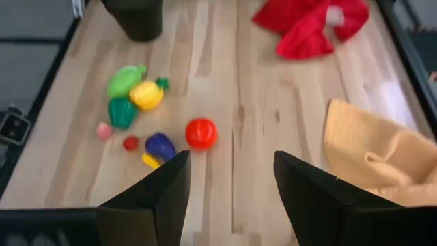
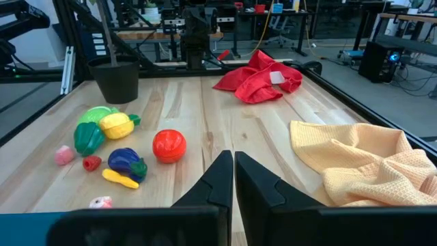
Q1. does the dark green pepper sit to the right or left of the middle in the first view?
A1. left

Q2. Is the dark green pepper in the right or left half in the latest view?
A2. left

